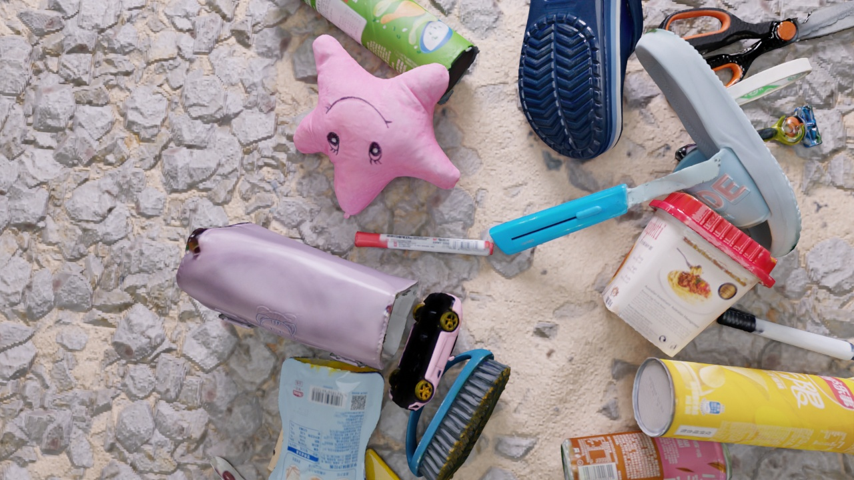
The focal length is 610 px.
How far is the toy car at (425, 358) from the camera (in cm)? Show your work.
Edge pixels: (448, 293), (403, 408)
Real span across the line of sight: about 12.4 cm
Span in pixels = sqrt((448 - 403)^2 + (408 - 293)^2) = 123 px
Depth = focal length * real span / span in pixels = 610 * 12.4 / 123 = 61.5 cm
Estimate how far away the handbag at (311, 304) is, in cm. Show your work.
Edge pixels: (185, 252), (404, 329)
Real span across the line of sight: about 22.2 cm
Span in pixels = sqrt((404 - 185)^2 + (329 - 252)^2) = 232 px
Depth = focal length * real span / span in pixels = 610 * 22.2 / 232 = 58.4 cm
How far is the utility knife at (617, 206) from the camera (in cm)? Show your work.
Edge pixels: (493, 242), (720, 168)
Real span across the line of sight: about 22.5 cm
Span in pixels = sqrt((720 - 493)^2 + (242 - 168)^2) = 239 px
Depth = focal length * real span / span in pixels = 610 * 22.5 / 239 = 57.4 cm
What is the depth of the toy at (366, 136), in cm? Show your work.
Edge pixels: (343, 48), (344, 217)
Real span across the line of sight: about 17.2 cm
Span in pixels = sqrt((344 - 343)^2 + (217 - 48)^2) = 169 px
Depth = focal length * real span / span in pixels = 610 * 17.2 / 169 = 62.1 cm
